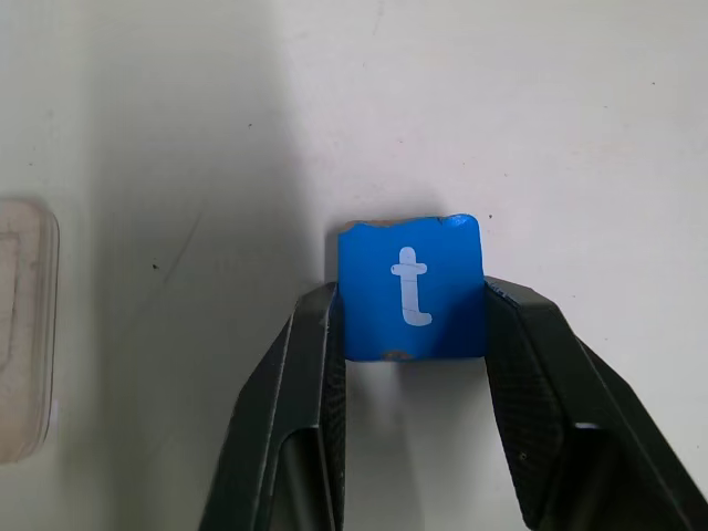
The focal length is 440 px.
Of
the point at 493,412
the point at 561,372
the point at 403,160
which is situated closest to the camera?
the point at 561,372

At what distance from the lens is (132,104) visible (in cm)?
12.0

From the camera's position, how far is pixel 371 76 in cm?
12.3

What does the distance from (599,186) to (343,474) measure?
0.321ft

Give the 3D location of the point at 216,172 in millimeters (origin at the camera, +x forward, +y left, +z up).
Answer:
(116, 35, 25)

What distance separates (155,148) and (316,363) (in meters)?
0.082

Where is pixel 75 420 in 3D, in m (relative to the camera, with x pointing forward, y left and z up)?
(0.099, 0.063, -0.036)

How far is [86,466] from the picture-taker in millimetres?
98

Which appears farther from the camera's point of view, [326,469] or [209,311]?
[209,311]

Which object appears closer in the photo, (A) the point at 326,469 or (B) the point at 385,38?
(A) the point at 326,469

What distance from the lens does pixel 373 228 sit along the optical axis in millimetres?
107

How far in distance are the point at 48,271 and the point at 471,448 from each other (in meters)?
0.108

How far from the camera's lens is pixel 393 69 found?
0.123 m

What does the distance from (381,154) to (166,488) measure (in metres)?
0.096

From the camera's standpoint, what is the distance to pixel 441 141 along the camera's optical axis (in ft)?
0.387

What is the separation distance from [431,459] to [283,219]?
0.067 meters

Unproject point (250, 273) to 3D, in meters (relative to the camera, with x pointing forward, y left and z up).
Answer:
(0.109, 0.024, -0.002)

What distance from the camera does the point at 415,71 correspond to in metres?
0.123

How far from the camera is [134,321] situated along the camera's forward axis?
0.106 m

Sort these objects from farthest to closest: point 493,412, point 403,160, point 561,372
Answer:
point 403,160
point 493,412
point 561,372

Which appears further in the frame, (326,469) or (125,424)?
(125,424)

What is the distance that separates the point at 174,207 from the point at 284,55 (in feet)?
0.176

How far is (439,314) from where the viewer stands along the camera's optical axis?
0.096 meters
